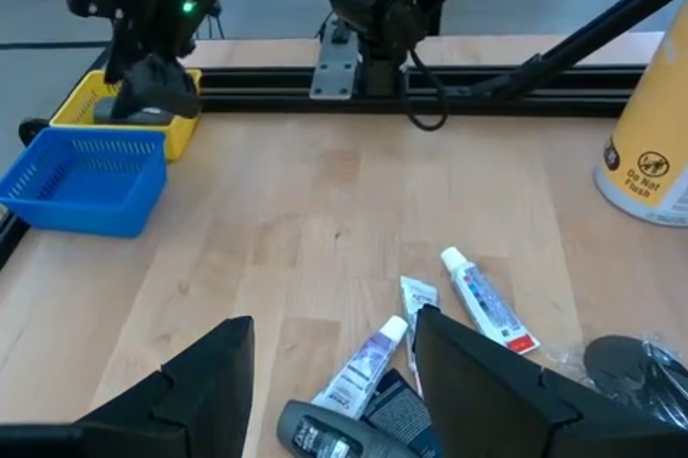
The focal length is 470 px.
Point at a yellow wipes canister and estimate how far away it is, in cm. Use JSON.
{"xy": [680, 111], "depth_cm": 34.5}
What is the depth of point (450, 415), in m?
0.086
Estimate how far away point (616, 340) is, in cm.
33.8
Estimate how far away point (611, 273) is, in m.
0.385
